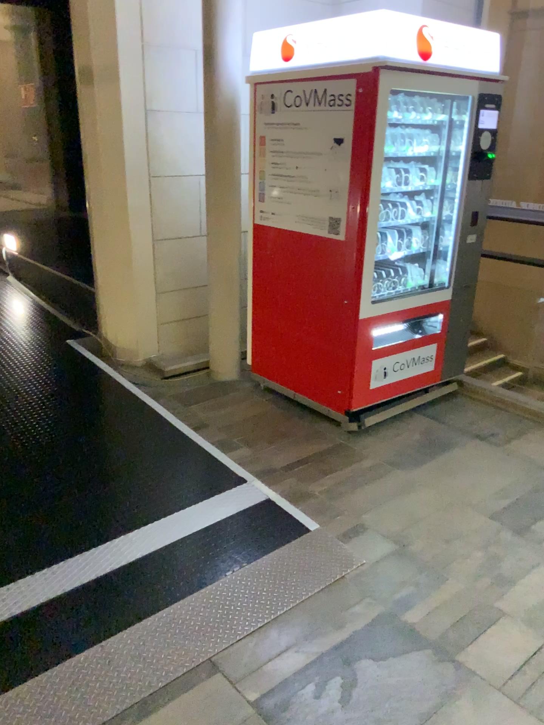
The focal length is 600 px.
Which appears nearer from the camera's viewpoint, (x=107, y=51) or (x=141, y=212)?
(x=107, y=51)

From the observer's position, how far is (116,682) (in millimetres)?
1769

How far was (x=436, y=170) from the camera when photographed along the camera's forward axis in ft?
14.0

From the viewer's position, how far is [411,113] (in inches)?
165

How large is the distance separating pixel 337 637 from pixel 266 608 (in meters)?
0.26

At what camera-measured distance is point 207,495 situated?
8.68 ft

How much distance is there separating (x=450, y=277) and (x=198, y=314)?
1851 mm

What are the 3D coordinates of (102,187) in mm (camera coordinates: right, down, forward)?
(-1066, -1059, 3795)

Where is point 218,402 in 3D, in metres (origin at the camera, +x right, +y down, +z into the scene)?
(-0.32, 0.29, 3.67)

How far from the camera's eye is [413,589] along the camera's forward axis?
2.17 meters

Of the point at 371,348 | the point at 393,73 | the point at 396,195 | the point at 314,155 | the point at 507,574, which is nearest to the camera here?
the point at 507,574

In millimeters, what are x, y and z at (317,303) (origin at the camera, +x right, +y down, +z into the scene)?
(255, -283, 3305)

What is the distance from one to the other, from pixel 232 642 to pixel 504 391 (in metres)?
2.65

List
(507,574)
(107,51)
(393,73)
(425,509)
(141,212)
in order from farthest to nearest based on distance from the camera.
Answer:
(141,212) → (107,51) → (393,73) → (425,509) → (507,574)

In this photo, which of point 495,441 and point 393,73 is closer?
point 393,73

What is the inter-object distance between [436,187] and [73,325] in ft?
9.24

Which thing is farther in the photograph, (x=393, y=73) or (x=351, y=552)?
(x=393, y=73)

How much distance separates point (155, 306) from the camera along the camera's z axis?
13.7 feet

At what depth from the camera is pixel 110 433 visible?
3094 millimetres

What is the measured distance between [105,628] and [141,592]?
0.19m

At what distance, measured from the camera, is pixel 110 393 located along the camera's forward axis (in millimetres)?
3486

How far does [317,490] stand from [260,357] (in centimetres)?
119

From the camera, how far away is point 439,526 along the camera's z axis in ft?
8.28
